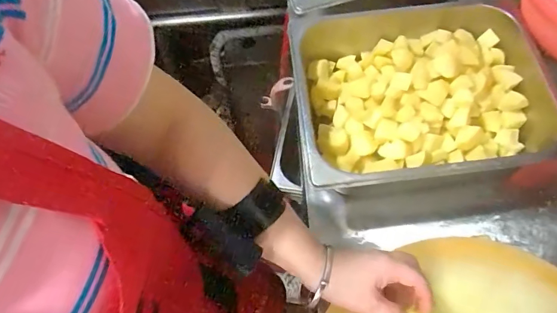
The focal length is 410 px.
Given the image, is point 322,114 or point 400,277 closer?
point 400,277

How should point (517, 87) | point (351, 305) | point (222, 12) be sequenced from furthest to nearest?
point (222, 12) → point (517, 87) → point (351, 305)

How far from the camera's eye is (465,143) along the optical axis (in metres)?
0.50

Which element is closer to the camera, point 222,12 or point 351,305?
point 351,305

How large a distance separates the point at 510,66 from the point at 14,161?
544 mm

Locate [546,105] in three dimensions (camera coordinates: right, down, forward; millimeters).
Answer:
(326, -62, 480)

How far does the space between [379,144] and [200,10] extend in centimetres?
66.0

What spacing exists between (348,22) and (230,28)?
0.81m

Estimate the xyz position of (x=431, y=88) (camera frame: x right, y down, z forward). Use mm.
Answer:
(195, -87, 514)

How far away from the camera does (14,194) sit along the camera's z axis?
0.527 feet

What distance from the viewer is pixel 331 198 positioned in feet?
1.76

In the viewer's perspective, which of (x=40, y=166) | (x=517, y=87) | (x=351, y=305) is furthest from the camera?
(x=517, y=87)

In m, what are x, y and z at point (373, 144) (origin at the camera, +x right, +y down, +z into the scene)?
(0.123, -0.015, 0.522)

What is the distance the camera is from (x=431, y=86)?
0.51 meters

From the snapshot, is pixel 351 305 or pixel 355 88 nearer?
pixel 351 305

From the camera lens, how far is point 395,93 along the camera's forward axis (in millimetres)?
539

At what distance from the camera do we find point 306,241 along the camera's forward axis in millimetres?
374

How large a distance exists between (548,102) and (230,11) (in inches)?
28.47

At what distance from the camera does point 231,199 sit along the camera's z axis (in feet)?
1.19

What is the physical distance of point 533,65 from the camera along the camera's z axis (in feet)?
1.62

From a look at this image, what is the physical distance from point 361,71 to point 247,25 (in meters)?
0.78

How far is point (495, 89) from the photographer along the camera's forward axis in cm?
52.1

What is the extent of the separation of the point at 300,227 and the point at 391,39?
336 millimetres
